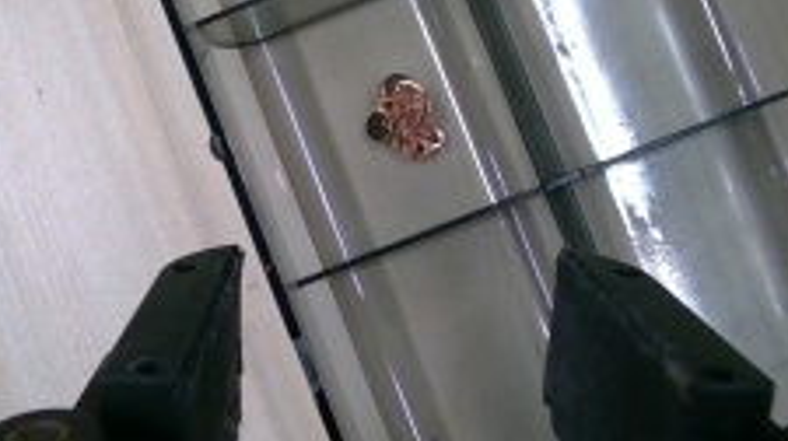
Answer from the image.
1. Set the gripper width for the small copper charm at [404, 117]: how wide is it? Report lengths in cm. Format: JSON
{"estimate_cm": 1.8}
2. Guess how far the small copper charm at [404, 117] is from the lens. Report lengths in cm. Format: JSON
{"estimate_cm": 18.3}
